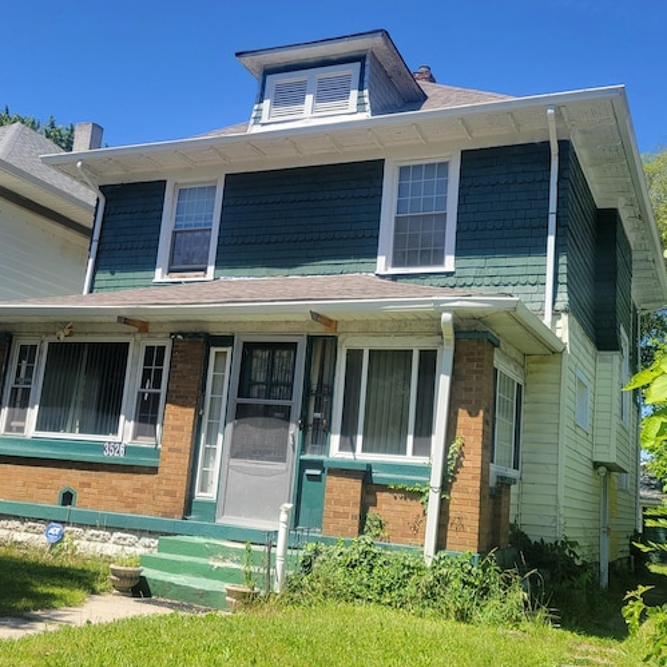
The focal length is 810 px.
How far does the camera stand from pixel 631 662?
718 centimetres

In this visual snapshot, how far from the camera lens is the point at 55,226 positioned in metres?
17.7

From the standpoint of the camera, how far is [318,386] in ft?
33.0

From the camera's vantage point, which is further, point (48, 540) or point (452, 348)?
point (48, 540)

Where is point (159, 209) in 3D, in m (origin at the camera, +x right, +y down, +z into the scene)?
(-2.89, -2.07, 13.29)

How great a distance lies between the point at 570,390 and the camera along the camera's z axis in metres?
11.2

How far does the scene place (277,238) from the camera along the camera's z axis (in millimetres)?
12260

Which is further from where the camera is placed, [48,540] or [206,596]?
[48,540]

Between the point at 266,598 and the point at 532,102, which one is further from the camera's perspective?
the point at 532,102

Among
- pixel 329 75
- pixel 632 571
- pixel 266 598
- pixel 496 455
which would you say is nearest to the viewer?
pixel 266 598

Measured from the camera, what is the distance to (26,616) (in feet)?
23.0

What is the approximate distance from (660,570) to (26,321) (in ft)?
56.1

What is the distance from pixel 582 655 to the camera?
7.41 meters

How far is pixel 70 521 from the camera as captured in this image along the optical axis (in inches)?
415

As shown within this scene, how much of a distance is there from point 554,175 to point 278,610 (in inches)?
254

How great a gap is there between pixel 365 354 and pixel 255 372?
1.54 m

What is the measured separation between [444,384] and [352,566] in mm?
2179

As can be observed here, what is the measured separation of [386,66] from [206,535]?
807cm

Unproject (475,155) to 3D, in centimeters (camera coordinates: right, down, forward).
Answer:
(196, -247, 1124)

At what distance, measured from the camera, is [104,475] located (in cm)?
1073

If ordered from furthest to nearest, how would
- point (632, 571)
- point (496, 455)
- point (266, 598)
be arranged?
point (632, 571)
point (496, 455)
point (266, 598)

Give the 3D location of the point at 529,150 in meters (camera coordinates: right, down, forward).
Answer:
(2.64, -2.46, 10.91)

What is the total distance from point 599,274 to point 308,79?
18.6 ft
